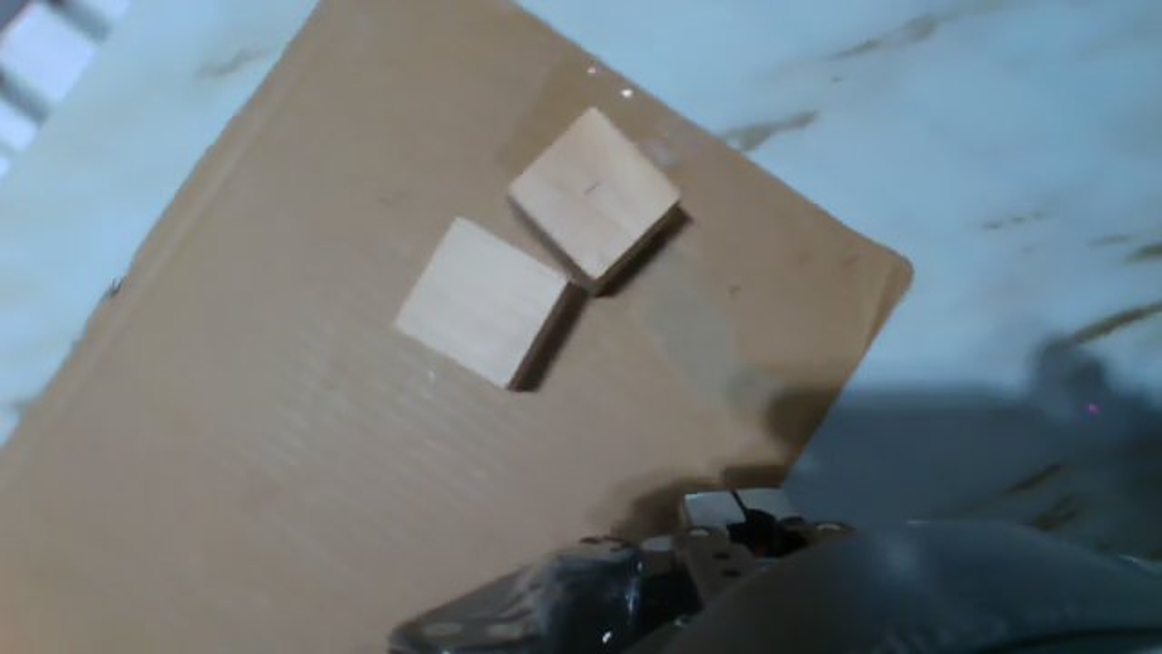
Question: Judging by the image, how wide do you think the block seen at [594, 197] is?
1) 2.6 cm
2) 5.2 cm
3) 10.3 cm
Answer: 2

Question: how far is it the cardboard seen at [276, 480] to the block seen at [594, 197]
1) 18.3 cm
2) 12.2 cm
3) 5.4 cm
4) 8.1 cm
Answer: 1

